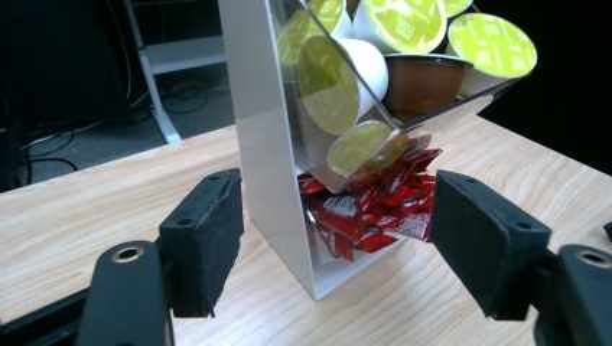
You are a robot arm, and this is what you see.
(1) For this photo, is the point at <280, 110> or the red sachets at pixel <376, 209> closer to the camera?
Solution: the point at <280, 110>
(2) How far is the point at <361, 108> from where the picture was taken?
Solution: 15.1 centimeters
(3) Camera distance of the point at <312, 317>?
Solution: 27.4 centimeters
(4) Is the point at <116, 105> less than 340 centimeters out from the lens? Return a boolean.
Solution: true
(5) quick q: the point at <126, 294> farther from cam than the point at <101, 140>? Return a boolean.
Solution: false
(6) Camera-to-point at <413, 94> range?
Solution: 16.4 centimeters
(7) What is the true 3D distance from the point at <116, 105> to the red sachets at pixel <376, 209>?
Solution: 151.6 centimeters
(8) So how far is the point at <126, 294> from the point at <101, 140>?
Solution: 173.6 centimeters
